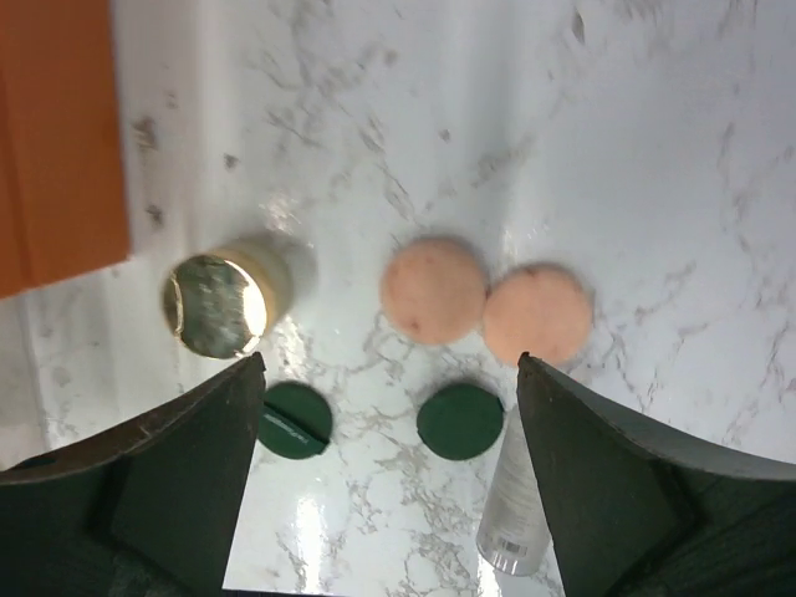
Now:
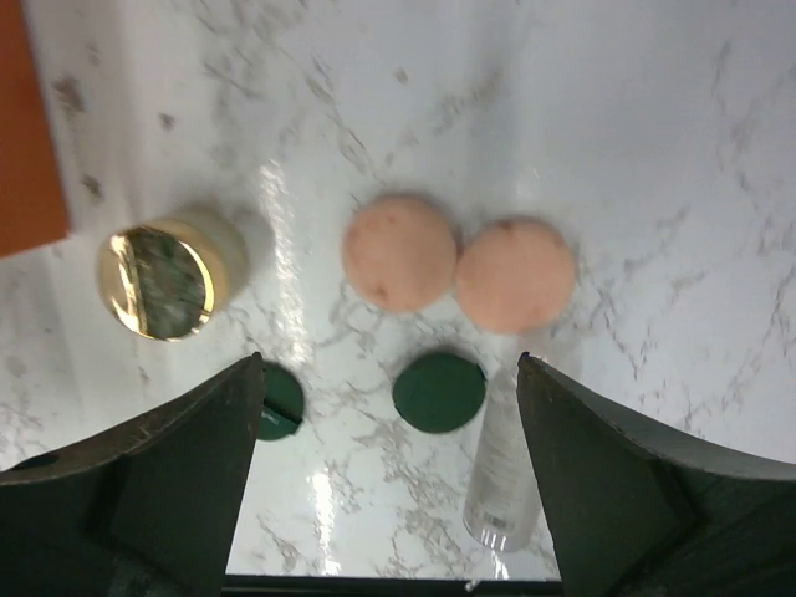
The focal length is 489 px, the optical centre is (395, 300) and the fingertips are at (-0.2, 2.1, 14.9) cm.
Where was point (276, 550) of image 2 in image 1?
[291, 568]
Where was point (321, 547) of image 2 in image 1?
[335, 567]
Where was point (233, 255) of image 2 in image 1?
[280, 284]
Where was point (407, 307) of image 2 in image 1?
[436, 340]
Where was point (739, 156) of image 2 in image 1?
[740, 220]
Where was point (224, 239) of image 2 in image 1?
[274, 269]
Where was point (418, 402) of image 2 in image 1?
[440, 429]
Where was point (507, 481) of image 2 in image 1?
[522, 507]
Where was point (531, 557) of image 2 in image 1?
[537, 585]
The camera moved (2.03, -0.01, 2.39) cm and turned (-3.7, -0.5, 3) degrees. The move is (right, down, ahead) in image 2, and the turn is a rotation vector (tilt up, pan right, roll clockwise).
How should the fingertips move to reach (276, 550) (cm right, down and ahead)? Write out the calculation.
Same point in image 1: (291, 568)
Lens distortion: small
Corrected for the turn = (291, 568) rotated by (3.7, 0.5, -3) degrees = (312, 533)
Shift in x = 312 − 276 = 36 px
Pixels from centre = 312 − 395 = -83 px
Depth = (focal length × move right − pixels from centre × move ahead) / shift = (489 × 2.03 − (-83) × 2.39) / 36 = (992.67 − (-198.37)) / 36 = 1191.04 / 36 = 33.1 cm
Right of the camera ≈ -8.1 cm
Down from the camera ≈ 17.1 cm
From the fingertips = (right, down, depth) − fingertips = (-8.1, 17.1, 33.1) − (-0.2, 2.1, 14.9) = (-7.9, 15.0, 18.2) cm
Is that point where the fingertips would close? no
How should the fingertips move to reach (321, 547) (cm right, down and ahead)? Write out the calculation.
Same point in image 1: (335, 567)
Lens distortion: small
Corrected for the turn = (335, 567) rotated by (3.7, 0.5, -3) degrees = (354, 530)
Shift in x = 354 − 321 = 33 px
Pixels from centre = 354 − 395 = -41 px
Depth = (focal length × move right − pixels from centre × move ahead) / shift = (489 × 2.03 − (-41) × 2.39) / 33 = (992.67 − (-97.99)) / 33 = 1090.66 / 33 = 33.1 cm
Right of the camera ≈ -5.1 cm
Down from the camera ≈ 17.0 cm
From the fingertips = (right, down, depth) − fingertips = (-5.1, 17.0, 33.1) − (-0.2, 2.1, 14.9) = (-4.9, 14.9, 18.2) cm
Is that point where the fingertips would close? no
